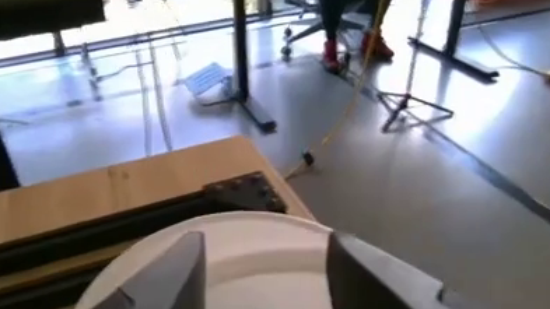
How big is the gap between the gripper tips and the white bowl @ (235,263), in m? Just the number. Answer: 0.159
